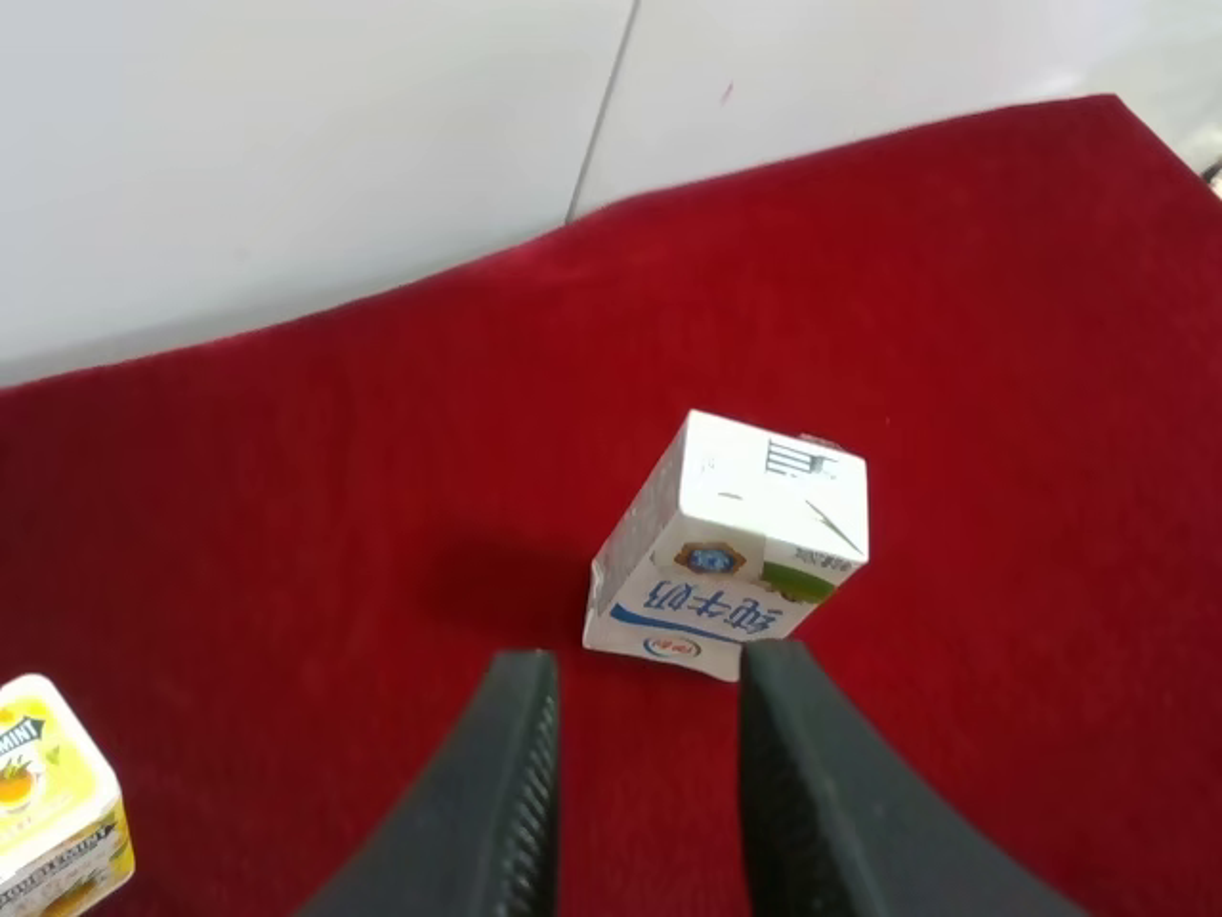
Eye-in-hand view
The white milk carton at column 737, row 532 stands 10.5 cm high.
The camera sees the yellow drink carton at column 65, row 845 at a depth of 29.2 cm.
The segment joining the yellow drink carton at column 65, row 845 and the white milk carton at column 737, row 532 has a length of 20.1 cm.
